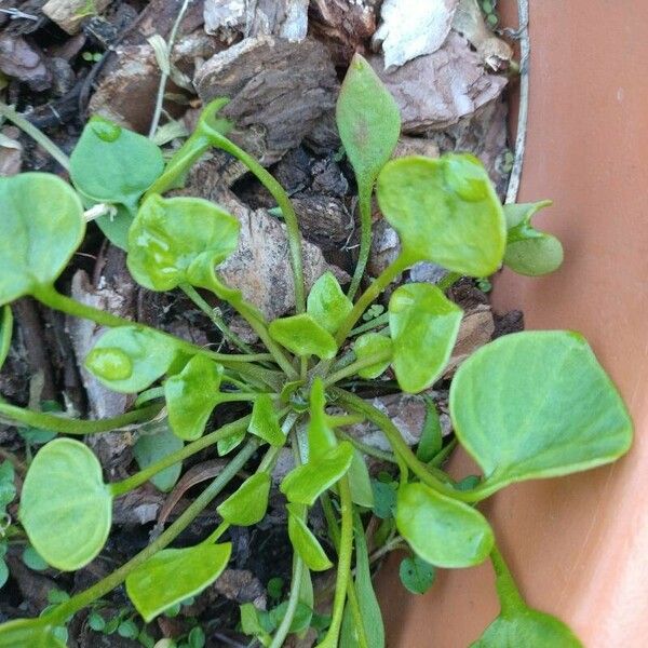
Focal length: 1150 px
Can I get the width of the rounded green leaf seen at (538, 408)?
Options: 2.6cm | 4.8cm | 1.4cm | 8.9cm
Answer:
2.6cm
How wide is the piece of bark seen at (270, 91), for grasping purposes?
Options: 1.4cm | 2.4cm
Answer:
2.4cm
